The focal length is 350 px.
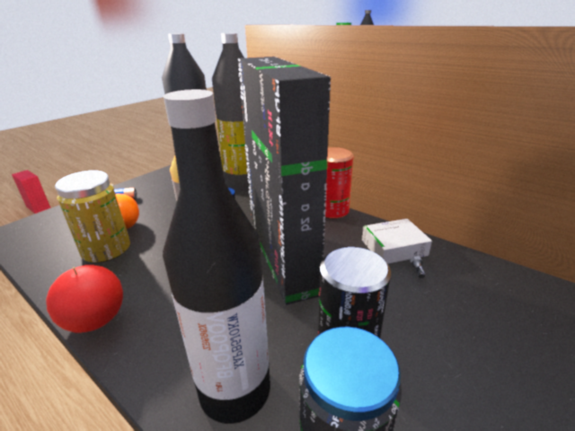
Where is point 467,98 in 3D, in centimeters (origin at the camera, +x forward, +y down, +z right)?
(71.0, -23.9, 36.8)

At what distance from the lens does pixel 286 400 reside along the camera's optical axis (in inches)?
14.04

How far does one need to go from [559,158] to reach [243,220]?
26.81 inches

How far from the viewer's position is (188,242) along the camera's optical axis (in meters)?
0.242

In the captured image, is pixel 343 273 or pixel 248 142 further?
pixel 248 142

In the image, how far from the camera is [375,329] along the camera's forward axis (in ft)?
1.235

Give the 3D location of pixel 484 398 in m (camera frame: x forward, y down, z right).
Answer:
(0.355, 0.187, 0.201)

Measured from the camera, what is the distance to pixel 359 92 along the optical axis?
852 mm

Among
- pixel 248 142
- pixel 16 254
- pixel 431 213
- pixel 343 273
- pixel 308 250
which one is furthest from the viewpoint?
pixel 431 213

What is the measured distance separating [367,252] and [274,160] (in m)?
0.148

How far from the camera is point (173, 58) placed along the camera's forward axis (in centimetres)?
68.5

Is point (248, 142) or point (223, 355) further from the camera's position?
point (248, 142)

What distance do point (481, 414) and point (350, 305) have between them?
0.538 feet

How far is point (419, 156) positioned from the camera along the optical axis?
0.823 meters

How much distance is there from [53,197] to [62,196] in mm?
2288

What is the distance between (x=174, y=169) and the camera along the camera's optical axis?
582 millimetres

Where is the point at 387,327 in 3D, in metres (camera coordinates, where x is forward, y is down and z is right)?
(0.436, 0.141, 0.126)

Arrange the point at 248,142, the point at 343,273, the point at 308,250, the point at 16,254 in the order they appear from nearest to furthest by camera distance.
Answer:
the point at 343,273 → the point at 308,250 → the point at 248,142 → the point at 16,254

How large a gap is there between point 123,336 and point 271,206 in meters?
0.246

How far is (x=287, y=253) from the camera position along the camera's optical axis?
0.429 meters

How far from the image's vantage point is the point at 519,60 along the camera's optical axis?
2.074ft

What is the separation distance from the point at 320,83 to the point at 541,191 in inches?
23.61

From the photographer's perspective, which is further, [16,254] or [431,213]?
[431,213]
